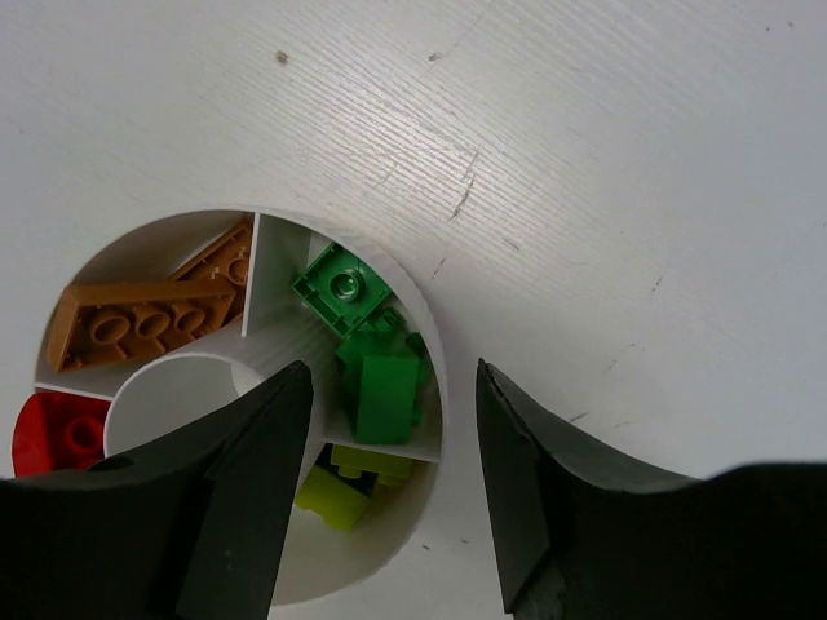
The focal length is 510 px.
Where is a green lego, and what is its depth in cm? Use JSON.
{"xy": [340, 287], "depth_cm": 21.7}
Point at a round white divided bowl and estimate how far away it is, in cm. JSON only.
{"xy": [164, 393], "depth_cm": 15.7}
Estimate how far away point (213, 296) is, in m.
0.206
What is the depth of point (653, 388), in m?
0.262
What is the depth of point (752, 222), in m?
0.245
